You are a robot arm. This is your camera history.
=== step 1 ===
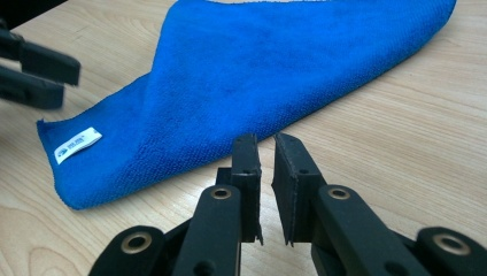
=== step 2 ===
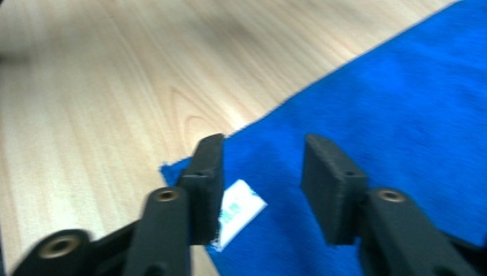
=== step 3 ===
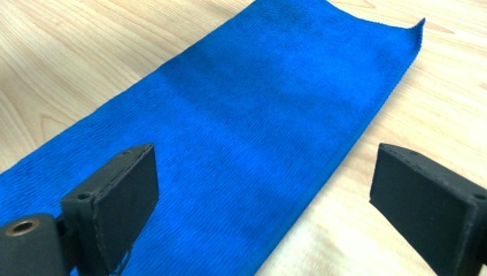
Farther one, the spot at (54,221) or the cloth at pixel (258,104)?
cloth at pixel (258,104)
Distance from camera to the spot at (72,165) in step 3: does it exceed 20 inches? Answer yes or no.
No
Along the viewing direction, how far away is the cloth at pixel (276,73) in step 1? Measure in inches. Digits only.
7.8
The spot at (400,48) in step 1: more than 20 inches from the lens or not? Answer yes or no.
No
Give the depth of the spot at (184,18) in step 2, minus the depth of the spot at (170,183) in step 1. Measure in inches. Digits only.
2.6
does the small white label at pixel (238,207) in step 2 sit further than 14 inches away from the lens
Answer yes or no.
No
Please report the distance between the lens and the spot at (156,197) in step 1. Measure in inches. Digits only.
6.2
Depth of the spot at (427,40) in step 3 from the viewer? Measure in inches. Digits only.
8.5
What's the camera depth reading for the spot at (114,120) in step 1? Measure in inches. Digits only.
7.9
